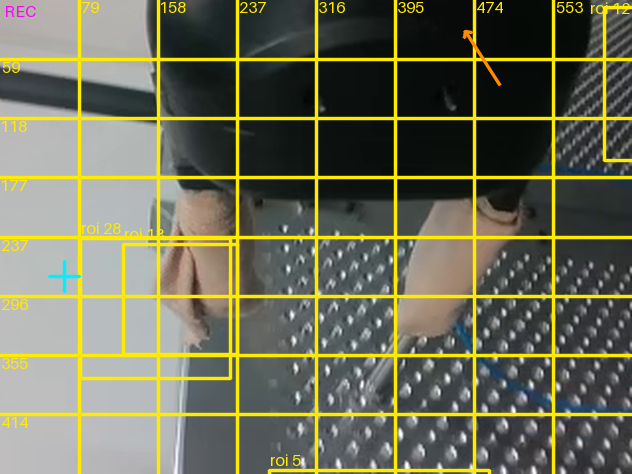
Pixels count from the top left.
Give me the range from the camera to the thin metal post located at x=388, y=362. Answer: 339mm
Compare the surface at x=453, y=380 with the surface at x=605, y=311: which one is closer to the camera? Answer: the surface at x=453, y=380
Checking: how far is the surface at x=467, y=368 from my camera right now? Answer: 397mm
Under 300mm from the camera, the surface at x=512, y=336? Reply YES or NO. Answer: NO
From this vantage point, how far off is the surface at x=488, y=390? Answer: 389mm
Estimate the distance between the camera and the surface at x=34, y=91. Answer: 528mm
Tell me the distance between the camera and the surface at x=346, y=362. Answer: 375mm
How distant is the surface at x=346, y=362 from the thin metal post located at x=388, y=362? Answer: 43mm
